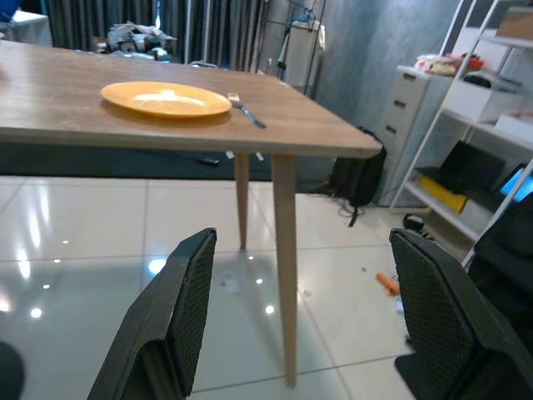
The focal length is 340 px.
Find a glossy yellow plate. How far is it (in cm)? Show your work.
Location: (165, 99)
Edge pixels: (101, 91), (230, 107)
Span in pixels = sqrt((230 - 101)**2 + (107 - 91)**2) = 130 px
Actual span ~ 21.9 cm
Depth = focal length * actual span / span in pixels = 340 * 21.9 / 130 = 57.3 cm
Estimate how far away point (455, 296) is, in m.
0.074
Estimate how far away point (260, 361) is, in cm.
95.9
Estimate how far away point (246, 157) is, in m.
1.120
